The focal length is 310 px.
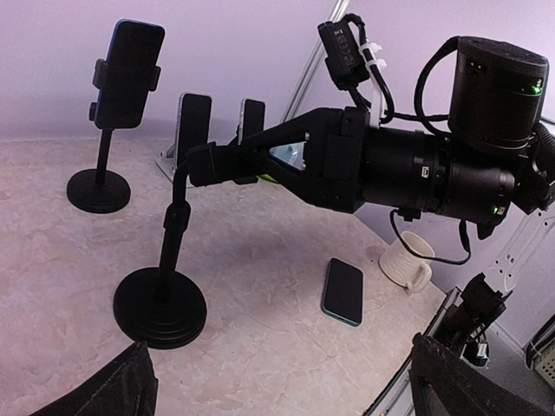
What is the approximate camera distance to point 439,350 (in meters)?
0.078

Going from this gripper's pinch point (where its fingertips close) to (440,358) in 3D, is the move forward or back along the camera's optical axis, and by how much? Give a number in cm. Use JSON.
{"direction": "back", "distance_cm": 2.0}

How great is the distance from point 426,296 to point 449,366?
0.626m

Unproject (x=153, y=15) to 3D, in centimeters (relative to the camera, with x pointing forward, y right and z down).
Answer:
(52.9, -26.7, -41.4)

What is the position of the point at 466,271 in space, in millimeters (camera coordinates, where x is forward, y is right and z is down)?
(688, 494, 166)

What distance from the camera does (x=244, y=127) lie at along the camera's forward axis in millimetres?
655

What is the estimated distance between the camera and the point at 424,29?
682 millimetres

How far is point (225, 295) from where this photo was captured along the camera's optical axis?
40.2cm

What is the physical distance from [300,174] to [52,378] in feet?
0.962

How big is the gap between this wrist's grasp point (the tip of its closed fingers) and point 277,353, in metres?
0.289

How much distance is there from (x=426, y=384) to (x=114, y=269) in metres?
0.372

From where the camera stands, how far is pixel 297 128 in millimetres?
203

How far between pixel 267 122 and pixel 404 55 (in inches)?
18.87

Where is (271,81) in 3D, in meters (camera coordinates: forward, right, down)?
(0.877, -0.020, -0.384)

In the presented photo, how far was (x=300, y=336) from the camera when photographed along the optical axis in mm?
390

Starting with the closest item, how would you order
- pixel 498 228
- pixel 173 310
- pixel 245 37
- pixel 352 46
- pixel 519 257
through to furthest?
pixel 352 46 → pixel 173 310 → pixel 519 257 → pixel 498 228 → pixel 245 37

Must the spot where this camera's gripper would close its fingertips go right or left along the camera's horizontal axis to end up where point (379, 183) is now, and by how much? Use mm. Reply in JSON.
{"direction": "right", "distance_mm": 63}

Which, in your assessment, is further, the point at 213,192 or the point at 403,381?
the point at 213,192

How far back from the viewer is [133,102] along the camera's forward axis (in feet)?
1.190

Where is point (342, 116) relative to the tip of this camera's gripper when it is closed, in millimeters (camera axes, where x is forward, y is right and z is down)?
(79, 36, -105)

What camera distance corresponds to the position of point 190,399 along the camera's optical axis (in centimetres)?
25.7

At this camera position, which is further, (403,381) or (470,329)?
(470,329)

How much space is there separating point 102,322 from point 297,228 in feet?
1.394

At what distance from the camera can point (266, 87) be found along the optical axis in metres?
0.878

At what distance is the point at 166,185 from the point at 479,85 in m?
0.536

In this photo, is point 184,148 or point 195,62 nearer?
point 184,148

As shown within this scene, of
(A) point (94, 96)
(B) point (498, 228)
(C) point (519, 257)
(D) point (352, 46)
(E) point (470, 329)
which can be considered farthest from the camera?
(B) point (498, 228)
